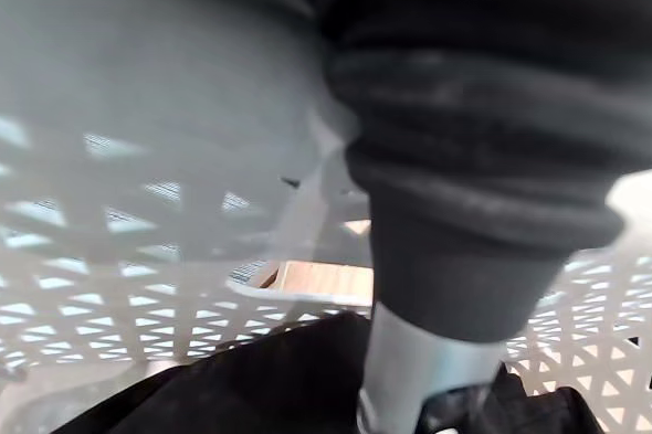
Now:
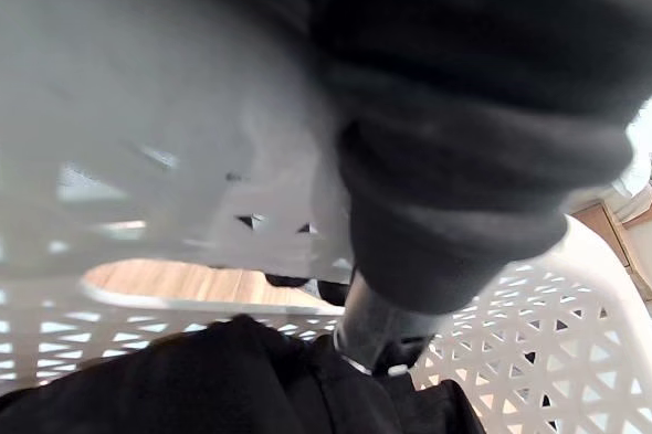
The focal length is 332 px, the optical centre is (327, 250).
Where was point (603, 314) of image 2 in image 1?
out of view
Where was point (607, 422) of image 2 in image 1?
out of view
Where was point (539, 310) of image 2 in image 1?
out of view
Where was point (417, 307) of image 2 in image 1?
on the gripper
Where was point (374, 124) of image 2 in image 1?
on the gripper
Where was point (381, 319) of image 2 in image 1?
on the gripper
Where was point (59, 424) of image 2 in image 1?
on the gripper
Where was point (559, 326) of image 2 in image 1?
out of view
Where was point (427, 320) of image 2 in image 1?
on the gripper
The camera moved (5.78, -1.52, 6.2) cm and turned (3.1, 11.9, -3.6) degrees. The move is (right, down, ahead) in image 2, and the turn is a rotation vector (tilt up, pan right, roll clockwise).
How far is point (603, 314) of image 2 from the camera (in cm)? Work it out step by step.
Same point in image 1: out of view, so can't triangulate
Estimated depth ≈ 15.5 cm
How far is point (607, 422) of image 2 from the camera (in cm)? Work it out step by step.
Same point in image 1: out of view, so can't triangulate
Estimated depth ≈ 14.5 cm
